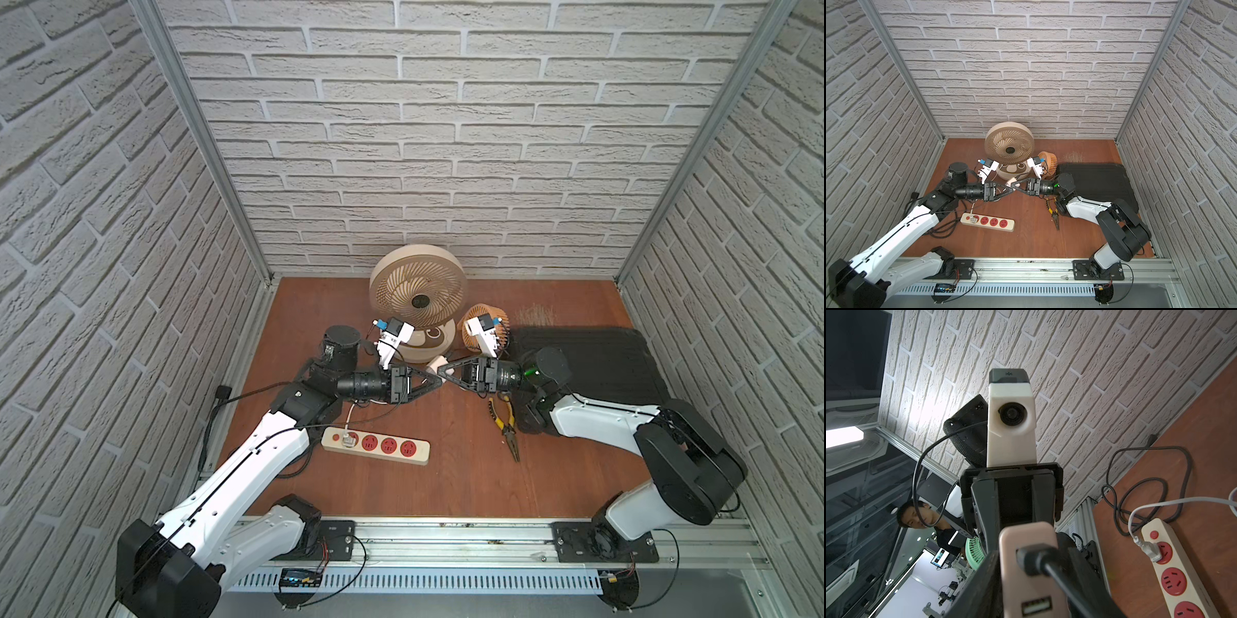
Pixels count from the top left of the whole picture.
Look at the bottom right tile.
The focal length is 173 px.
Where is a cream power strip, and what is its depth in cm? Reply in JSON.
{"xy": [1175, 566], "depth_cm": 26.9}
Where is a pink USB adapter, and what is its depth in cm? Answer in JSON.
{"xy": [1022, 588], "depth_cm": 7.1}
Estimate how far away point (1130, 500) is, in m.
0.475
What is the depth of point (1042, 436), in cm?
64.6
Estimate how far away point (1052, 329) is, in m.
0.511
